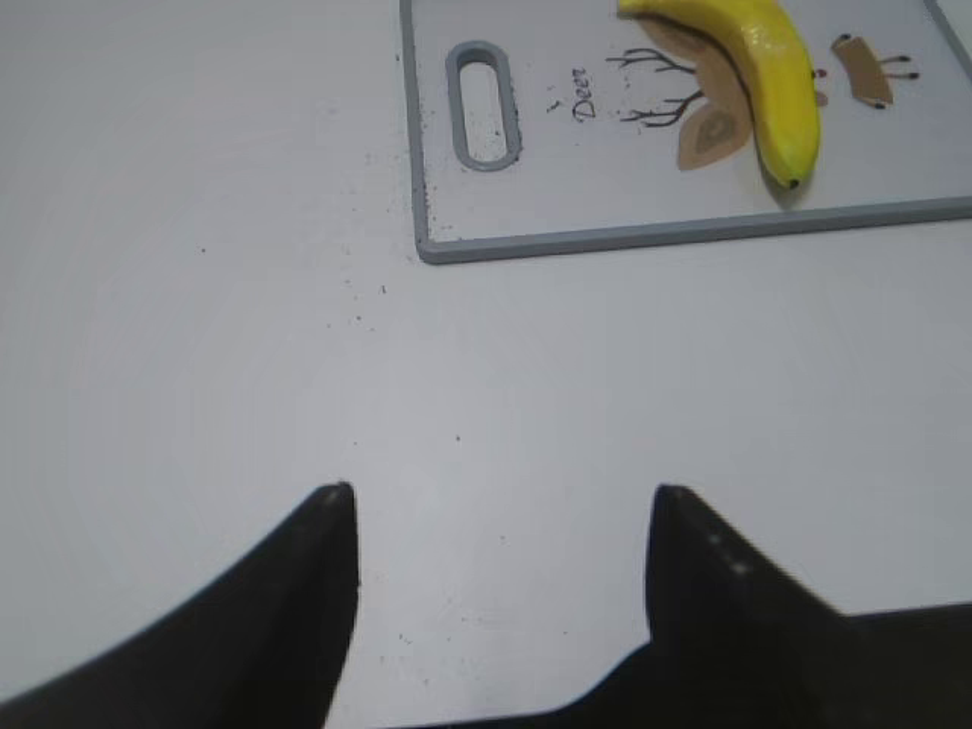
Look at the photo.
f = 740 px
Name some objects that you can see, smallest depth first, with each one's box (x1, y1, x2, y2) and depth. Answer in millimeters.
yellow banana: [620, 0, 820, 188], 439 mm
white cutting board: [402, 0, 972, 261], 450 mm

